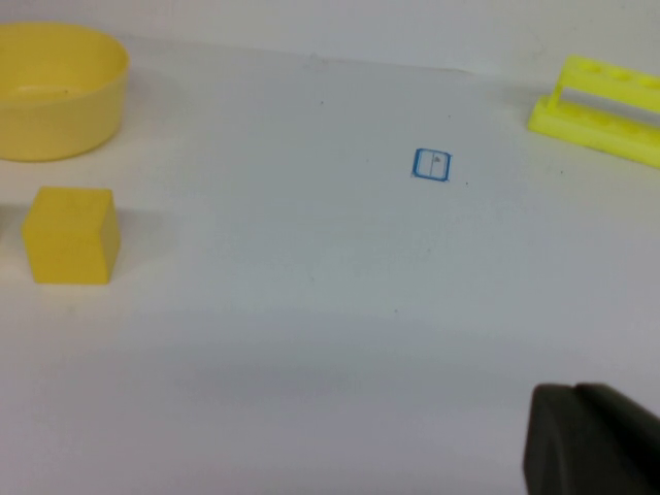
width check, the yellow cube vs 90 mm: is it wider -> No
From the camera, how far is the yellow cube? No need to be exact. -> 306 mm
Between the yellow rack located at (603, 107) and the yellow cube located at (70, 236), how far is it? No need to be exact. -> 431 mm
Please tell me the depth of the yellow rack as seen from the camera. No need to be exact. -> 519 mm
